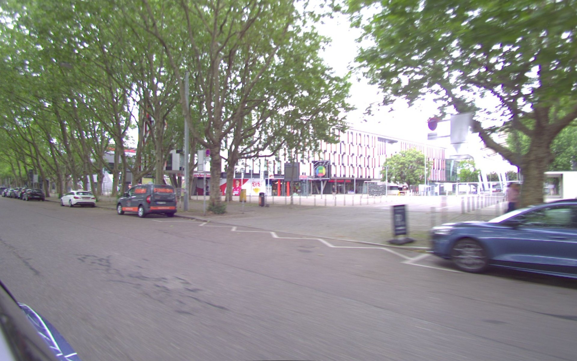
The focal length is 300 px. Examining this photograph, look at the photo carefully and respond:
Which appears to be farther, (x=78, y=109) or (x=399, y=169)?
(x=399, y=169)

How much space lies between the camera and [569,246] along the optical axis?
4886 mm

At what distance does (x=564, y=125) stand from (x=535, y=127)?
102 centimetres

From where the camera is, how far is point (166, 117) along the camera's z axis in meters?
37.5

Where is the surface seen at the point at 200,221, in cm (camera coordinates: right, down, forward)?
(-422, 206, 1510)

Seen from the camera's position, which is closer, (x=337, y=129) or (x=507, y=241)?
(x=507, y=241)

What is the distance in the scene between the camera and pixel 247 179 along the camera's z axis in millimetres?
58162

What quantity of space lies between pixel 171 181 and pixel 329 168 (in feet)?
112

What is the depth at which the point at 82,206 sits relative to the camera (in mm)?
25508

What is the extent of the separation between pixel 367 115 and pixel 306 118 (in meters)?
12.0

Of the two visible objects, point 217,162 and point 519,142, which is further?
point 217,162

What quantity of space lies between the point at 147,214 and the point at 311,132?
1676 cm

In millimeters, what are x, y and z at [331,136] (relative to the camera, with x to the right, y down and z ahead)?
(4235, -3713, 26583)

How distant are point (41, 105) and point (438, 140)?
45.2m

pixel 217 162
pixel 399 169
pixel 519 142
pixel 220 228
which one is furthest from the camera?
pixel 399 169

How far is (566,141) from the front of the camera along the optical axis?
5113 centimetres

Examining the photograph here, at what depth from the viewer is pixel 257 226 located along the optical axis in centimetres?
1293

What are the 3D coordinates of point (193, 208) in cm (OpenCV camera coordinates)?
(-713, 217, 2352)

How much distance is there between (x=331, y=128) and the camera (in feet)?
76.8

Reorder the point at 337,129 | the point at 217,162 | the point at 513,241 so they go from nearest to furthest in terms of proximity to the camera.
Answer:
the point at 513,241 → the point at 217,162 → the point at 337,129

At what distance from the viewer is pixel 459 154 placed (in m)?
8.31

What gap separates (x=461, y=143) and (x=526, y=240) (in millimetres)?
3681

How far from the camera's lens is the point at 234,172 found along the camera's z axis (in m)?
28.1
